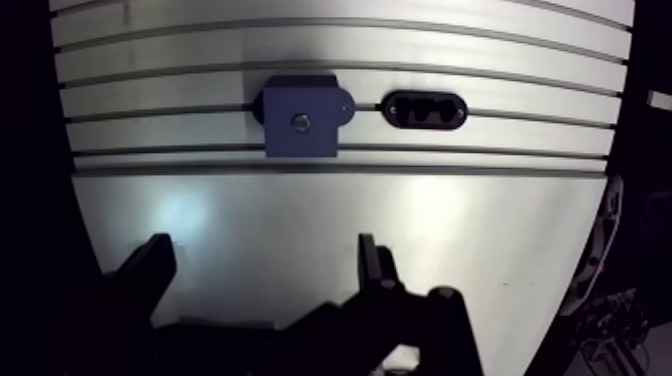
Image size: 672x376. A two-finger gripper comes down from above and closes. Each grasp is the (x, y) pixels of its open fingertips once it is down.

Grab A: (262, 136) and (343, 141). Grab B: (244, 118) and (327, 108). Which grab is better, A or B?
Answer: A

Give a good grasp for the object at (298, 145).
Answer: [[260, 115], [344, 114]]

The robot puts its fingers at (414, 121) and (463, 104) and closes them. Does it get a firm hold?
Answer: No

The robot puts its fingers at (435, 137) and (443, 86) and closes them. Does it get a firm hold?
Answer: Yes

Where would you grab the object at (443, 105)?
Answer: [[433, 138], [435, 87]]

